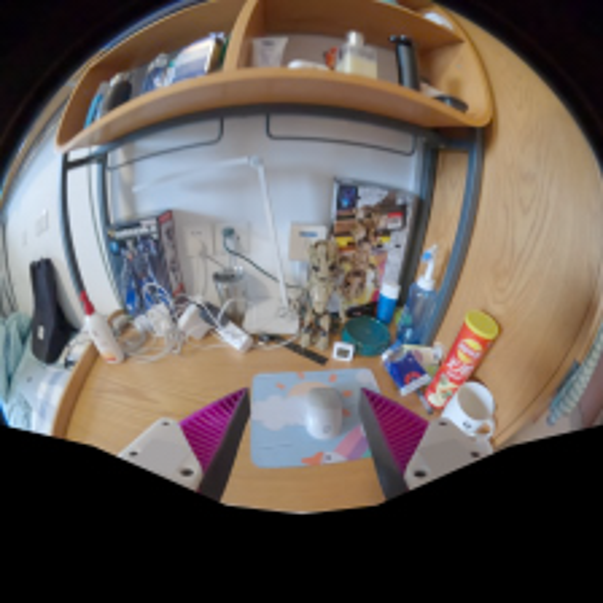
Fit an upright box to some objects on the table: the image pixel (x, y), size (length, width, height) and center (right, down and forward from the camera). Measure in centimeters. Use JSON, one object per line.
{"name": "small white digital clock", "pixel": [343, 351], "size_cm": [4.6, 1.2, 4.1], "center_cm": [9.5, 11.5, 51.5]}
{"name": "white power strip", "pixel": [230, 332], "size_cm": [7.6, 3.9, 4.5], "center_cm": [-15.2, 9.2, 53.1]}

